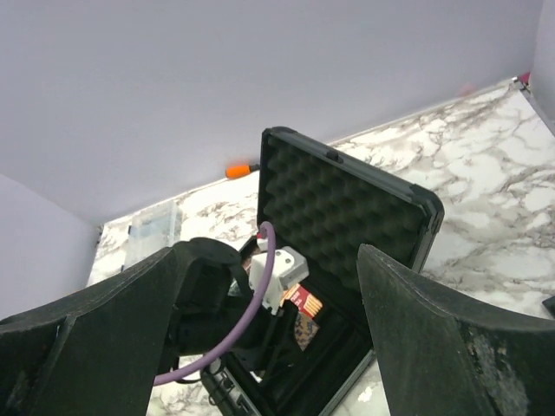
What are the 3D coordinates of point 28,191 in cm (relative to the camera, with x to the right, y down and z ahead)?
(-66.6, -5.1, 88.8)

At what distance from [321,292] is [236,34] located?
47.9cm

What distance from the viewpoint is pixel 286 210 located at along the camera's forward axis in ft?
2.048

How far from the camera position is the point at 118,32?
59.0cm

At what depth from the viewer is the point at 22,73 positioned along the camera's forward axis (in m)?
0.637

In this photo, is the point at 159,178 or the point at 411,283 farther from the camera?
the point at 159,178

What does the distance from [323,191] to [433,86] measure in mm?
393

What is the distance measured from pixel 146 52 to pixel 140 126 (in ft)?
0.597

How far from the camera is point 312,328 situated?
22.16 inches

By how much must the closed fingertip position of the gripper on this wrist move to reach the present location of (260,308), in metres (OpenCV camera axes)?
(-0.017, 0.096, 0.248)

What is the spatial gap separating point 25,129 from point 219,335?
70.1 cm

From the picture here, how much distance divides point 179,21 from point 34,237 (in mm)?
673

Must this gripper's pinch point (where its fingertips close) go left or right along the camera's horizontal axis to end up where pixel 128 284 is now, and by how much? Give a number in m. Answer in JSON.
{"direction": "left", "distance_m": 0.039}

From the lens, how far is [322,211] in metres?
0.549

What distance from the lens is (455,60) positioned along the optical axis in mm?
669

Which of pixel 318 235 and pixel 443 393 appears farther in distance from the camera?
pixel 318 235

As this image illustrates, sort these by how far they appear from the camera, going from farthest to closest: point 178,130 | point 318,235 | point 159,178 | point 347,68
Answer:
1. point 159,178
2. point 178,130
3. point 347,68
4. point 318,235

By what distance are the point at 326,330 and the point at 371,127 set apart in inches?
18.50

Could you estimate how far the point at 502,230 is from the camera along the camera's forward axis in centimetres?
55.3

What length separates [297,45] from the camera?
0.628m

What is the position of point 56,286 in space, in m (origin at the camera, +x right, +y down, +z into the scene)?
(-0.590, 0.201, 0.887)

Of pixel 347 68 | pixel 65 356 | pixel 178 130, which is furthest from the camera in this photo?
pixel 178 130

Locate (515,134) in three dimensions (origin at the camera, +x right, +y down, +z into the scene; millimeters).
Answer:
(441, -142, 630)

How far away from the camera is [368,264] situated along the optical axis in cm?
12.8

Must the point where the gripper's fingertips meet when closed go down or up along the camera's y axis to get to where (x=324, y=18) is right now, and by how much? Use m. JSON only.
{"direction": "up", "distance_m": 0.356}

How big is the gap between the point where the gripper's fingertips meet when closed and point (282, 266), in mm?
244

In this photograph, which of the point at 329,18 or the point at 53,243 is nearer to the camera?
the point at 329,18
